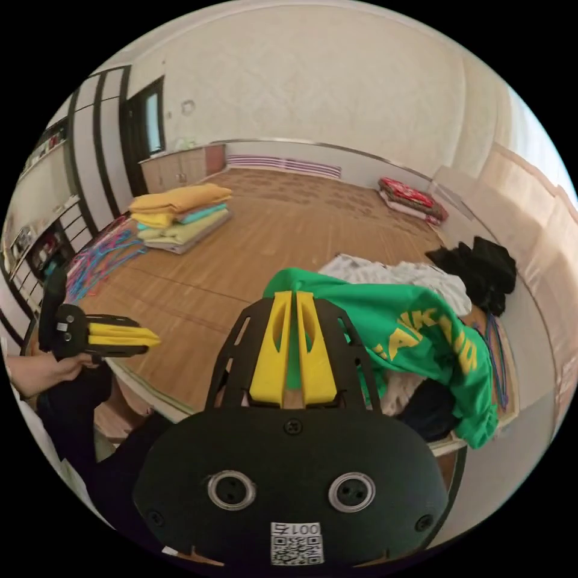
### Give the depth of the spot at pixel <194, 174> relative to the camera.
50.6 in

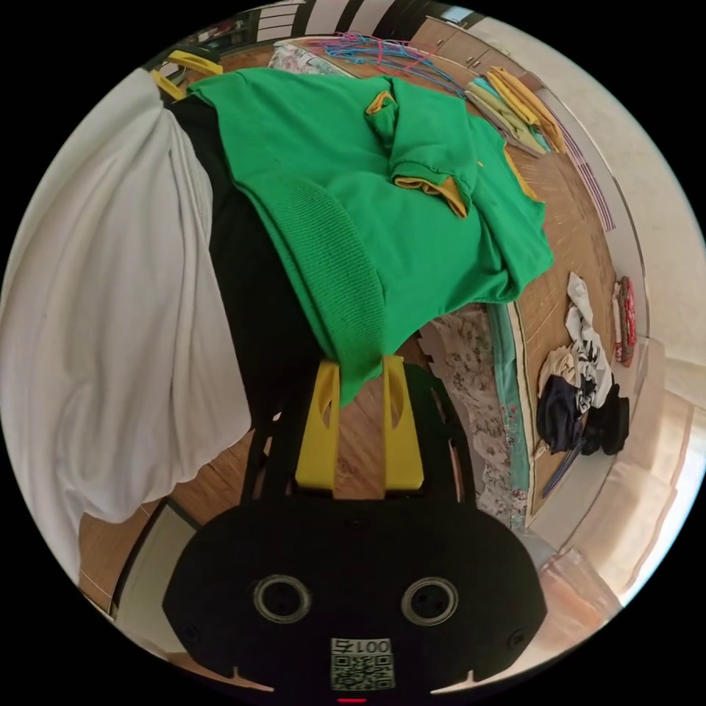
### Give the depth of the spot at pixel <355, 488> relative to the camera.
33.7 in

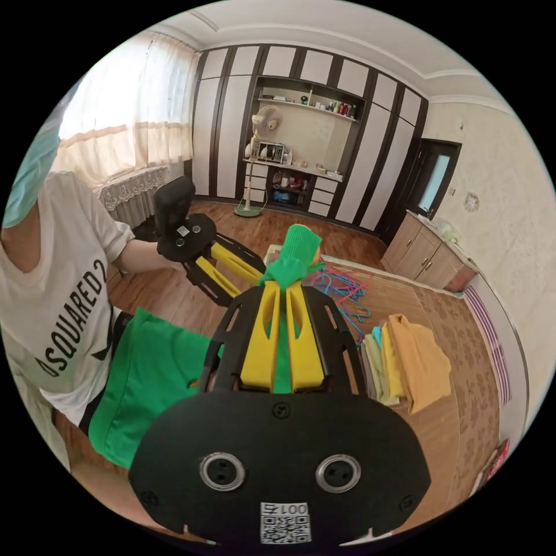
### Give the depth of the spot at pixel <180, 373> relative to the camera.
12.7 in

